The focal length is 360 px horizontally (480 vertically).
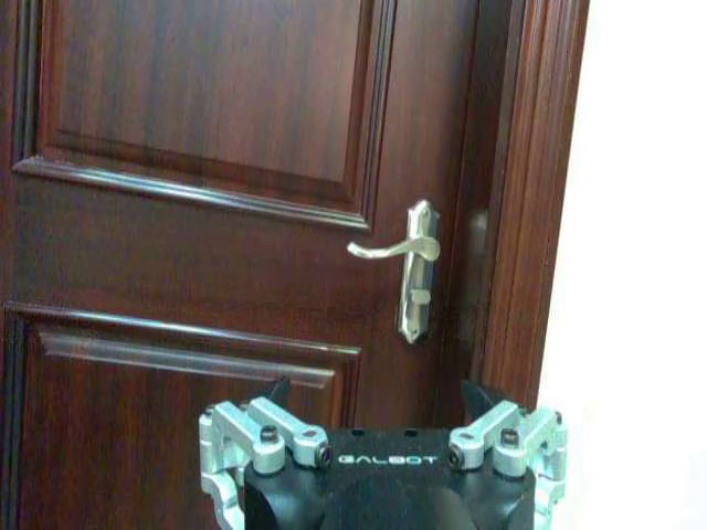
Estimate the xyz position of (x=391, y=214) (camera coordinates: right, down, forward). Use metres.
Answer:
(0.044, -0.054, 0.495)

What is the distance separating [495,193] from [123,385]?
50.3 cm

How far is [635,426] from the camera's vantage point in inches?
17.57

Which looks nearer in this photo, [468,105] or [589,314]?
[589,314]

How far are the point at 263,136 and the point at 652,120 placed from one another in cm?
47.3

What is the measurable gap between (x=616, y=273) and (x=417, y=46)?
0.330 metres

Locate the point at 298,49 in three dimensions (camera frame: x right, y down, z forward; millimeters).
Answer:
(-79, -212, 467)

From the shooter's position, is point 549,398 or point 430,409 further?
point 430,409

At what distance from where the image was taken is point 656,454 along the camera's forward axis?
45.2 cm

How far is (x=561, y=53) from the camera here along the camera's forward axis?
0.389 metres

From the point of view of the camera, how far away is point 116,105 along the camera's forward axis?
17.59 inches

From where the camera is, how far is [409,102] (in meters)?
0.487

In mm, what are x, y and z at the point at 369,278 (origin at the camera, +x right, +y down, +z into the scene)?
(14, 12, 496)

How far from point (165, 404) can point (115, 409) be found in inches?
2.48

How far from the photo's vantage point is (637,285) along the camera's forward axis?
43.5 cm

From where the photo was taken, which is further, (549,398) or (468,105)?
(468,105)

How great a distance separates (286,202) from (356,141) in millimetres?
111

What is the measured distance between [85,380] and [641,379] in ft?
2.315

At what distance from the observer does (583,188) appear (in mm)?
420

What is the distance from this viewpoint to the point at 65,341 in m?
0.459

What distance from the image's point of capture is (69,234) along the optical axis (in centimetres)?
45.0
